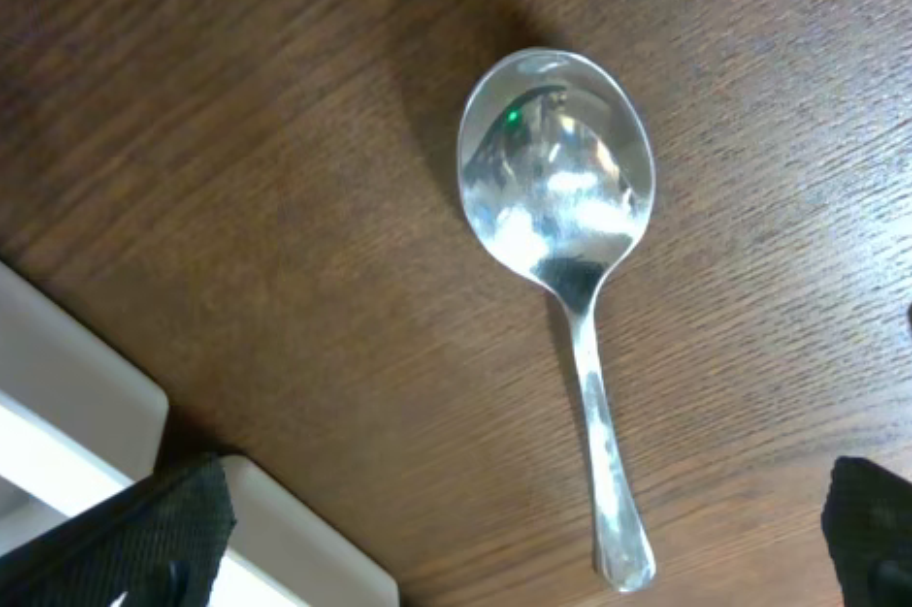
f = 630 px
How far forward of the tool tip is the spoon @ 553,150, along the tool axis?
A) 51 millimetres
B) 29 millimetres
A) 51 millimetres
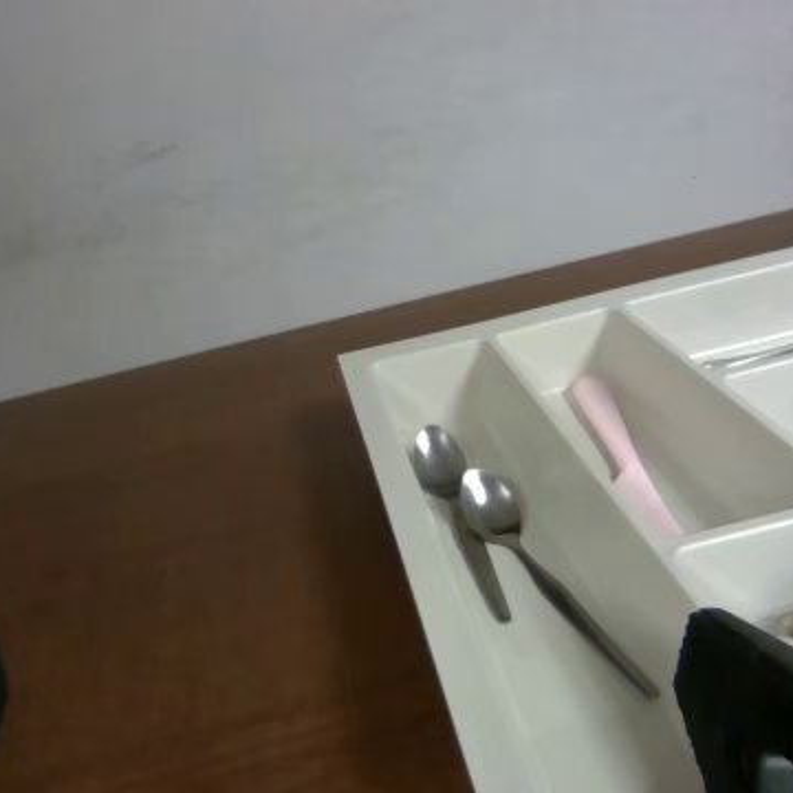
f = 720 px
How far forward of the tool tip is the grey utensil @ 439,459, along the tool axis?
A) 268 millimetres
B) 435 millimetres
A) 268 millimetres
